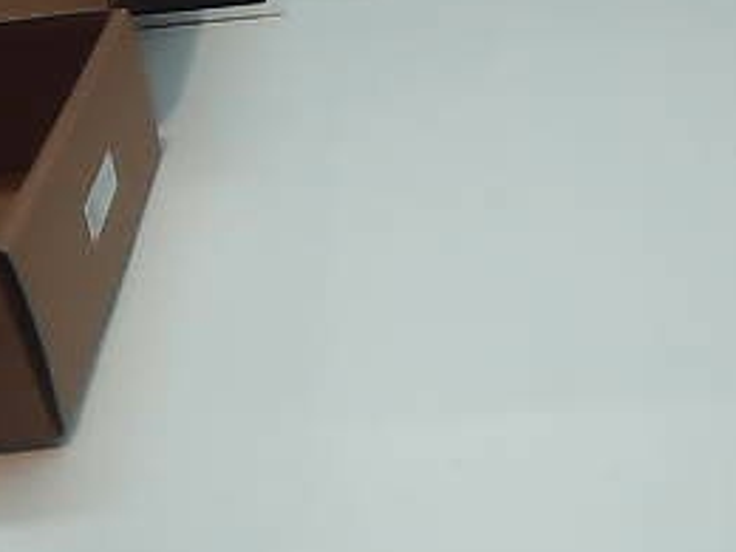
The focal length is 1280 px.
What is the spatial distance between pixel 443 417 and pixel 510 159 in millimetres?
151

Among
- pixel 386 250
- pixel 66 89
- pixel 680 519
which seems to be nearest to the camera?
pixel 680 519

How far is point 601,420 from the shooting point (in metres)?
0.34

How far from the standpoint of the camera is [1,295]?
1.105 feet

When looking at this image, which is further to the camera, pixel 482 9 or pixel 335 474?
pixel 482 9

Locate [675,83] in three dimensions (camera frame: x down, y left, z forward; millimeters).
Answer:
(-75, -120, 505)

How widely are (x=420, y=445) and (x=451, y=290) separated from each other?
0.247 feet

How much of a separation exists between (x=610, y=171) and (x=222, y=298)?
143mm

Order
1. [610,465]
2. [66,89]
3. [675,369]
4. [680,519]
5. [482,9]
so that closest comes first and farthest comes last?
[680,519] → [610,465] → [675,369] → [66,89] → [482,9]

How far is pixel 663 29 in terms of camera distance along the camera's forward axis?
1.805 ft

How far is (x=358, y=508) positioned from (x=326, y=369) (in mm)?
62

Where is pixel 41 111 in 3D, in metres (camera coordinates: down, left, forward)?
(-0.063, 0.126, 0.506)

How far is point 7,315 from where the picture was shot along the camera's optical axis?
0.34 metres

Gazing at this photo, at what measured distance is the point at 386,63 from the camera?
0.56 meters

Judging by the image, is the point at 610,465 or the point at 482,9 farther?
the point at 482,9

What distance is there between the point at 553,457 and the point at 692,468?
0.115 feet

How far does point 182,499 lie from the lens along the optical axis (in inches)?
13.20

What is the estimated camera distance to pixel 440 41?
1.892 ft

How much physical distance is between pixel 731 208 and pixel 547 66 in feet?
0.46

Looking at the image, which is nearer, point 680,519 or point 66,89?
point 680,519

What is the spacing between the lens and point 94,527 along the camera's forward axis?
332 millimetres

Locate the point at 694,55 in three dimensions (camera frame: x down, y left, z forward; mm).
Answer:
(-90, -133, 526)

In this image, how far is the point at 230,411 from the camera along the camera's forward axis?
36.5 cm
